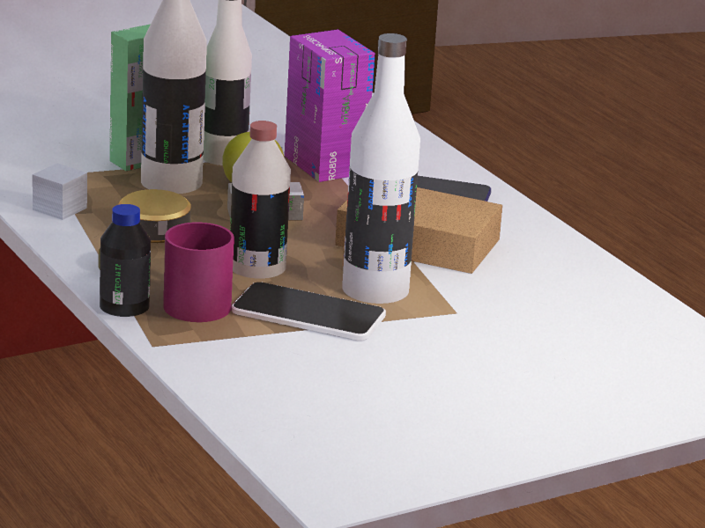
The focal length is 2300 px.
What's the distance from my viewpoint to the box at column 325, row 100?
Maybe 2.8 meters.
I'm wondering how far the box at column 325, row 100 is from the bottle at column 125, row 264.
About 0.5 meters.
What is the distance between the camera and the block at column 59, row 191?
2.7 meters, roughly.
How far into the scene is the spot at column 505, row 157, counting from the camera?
About 4.9 meters from the camera.
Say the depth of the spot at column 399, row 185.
It's about 2.5 meters away.
